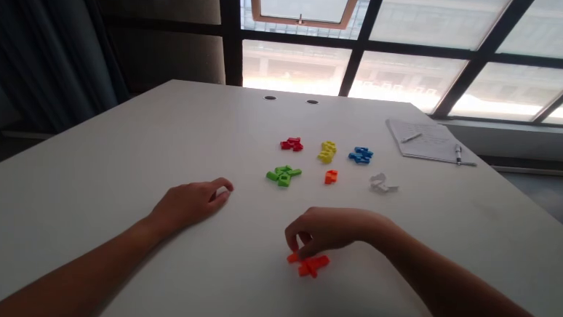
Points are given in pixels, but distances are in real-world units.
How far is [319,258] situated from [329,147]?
0.381 meters

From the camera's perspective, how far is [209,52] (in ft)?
4.741

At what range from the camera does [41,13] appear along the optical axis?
1.066 m

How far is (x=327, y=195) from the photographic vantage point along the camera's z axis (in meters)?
0.511

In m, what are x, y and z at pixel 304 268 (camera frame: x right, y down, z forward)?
(0.036, 0.218, 0.369)

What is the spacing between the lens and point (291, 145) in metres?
0.659

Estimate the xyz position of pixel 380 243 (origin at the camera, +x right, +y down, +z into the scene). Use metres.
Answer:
(0.121, 0.136, 0.293)

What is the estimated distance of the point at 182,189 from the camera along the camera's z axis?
43.2cm

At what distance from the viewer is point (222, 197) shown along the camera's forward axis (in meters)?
0.463

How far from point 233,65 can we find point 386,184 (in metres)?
1.460

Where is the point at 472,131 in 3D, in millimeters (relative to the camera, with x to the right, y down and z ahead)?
(1313, -248, 1504)

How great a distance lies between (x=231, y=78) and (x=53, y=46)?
0.987 metres

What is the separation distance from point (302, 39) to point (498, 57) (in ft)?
4.233

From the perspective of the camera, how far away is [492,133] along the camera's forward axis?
4.943 feet

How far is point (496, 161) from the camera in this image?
5.775 feet

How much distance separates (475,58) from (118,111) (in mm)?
2108

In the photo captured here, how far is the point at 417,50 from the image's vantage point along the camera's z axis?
55.08 inches
